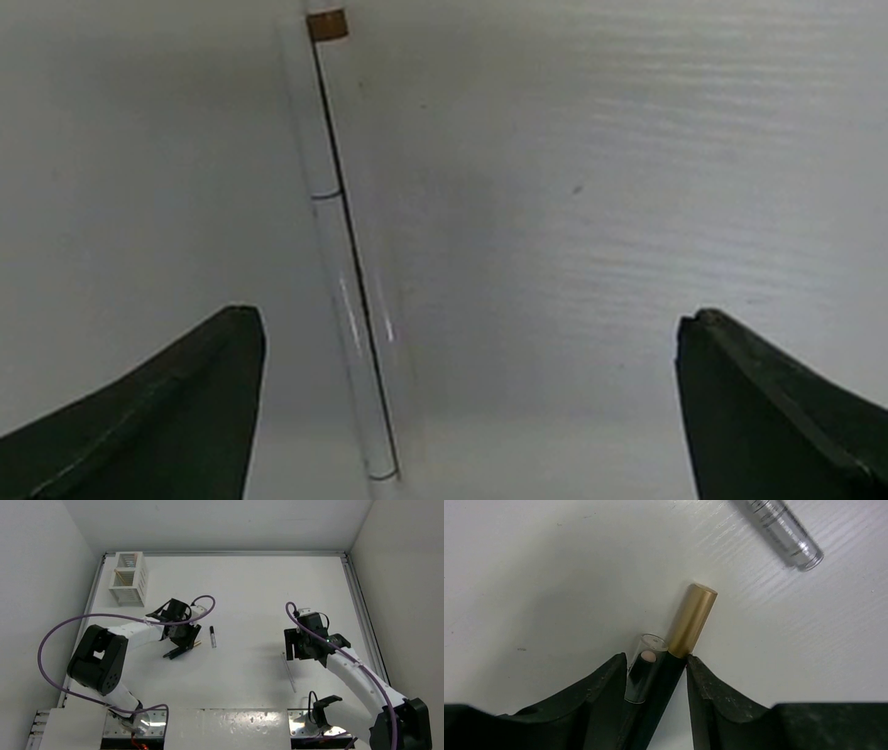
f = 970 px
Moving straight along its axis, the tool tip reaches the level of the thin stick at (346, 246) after 5.2 centimeters.
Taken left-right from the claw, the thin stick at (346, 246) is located 2.8 centimeters to the left.
